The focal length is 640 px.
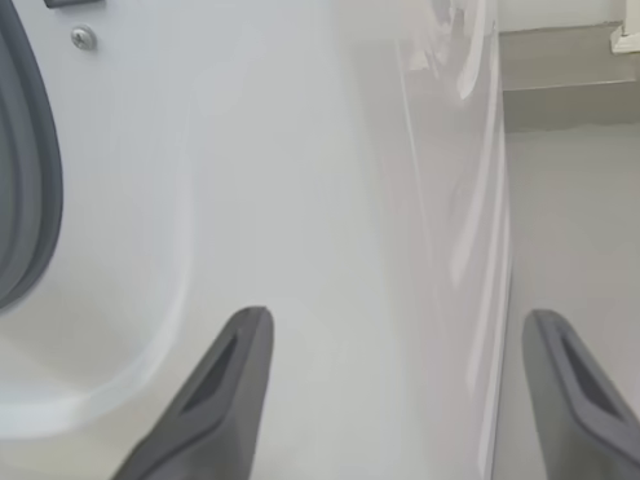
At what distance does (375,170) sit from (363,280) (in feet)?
0.149

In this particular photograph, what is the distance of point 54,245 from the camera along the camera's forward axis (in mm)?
312

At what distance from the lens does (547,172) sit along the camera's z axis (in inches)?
35.80

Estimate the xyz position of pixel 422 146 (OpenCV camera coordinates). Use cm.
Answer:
(4.3, -4.0, 27.4)

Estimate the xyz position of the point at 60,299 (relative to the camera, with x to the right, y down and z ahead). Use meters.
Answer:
(-0.132, 0.031, 0.334)

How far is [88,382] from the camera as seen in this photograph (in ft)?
1.195

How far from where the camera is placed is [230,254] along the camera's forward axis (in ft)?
0.827

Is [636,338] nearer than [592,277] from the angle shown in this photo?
Yes

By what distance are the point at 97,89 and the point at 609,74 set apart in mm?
916

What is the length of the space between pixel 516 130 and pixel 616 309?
439 millimetres

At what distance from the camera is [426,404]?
28.4 centimetres

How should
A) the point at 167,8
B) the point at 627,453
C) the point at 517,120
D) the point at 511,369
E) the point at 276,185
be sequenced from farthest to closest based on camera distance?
the point at 517,120 > the point at 511,369 > the point at 276,185 > the point at 167,8 > the point at 627,453

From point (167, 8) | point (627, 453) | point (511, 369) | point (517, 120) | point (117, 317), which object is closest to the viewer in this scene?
point (627, 453)

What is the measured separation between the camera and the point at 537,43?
113.4 centimetres

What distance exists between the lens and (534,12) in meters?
1.128

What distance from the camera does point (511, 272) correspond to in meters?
0.719

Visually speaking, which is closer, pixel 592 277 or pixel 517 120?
pixel 592 277

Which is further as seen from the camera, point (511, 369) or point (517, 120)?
point (517, 120)

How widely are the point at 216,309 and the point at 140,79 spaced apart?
9.6 cm

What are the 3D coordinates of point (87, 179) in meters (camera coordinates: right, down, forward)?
(-0.097, -0.025, 0.277)

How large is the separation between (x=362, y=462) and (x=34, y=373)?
20.1 cm

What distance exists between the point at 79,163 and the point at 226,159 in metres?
0.083

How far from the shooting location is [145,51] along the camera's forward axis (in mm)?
227
